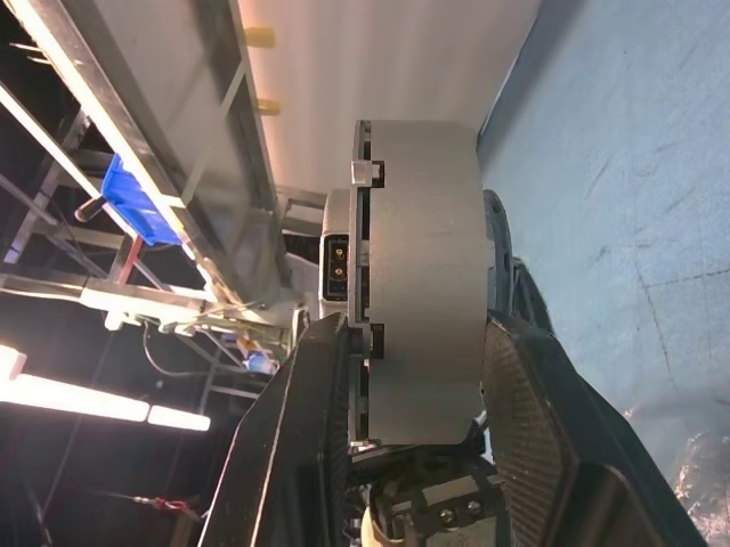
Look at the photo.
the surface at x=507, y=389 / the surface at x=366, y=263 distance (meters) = 0.04
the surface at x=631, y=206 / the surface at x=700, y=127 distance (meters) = 0.07
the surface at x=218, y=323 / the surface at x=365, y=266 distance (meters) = 0.88
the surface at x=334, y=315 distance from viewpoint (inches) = 4
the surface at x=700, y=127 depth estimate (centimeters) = 25
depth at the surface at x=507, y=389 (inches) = 3
